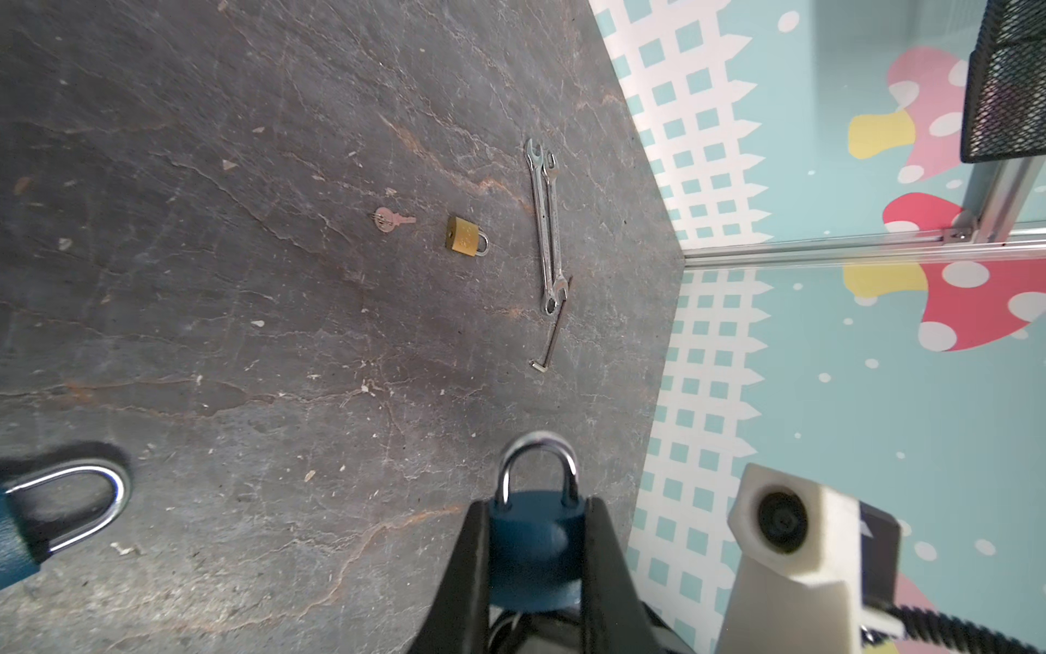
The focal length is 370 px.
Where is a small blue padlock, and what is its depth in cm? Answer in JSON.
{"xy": [535, 519], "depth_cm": 8.6}
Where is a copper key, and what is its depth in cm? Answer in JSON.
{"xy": [387, 219], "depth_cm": 25.0}
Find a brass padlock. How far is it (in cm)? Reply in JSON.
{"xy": [463, 232], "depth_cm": 29.1}
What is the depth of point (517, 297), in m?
0.361
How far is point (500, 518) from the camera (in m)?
0.086
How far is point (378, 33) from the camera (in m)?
0.243
